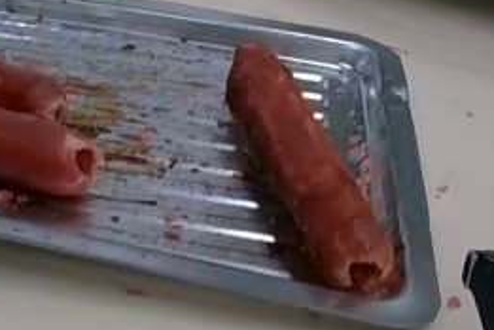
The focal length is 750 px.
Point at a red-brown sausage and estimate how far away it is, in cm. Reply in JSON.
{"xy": [345, 238], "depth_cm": 16.3}
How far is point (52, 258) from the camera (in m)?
0.176
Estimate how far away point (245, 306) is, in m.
0.169
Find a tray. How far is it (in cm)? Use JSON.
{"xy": [180, 209], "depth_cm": 19.2}
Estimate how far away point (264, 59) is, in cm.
22.2
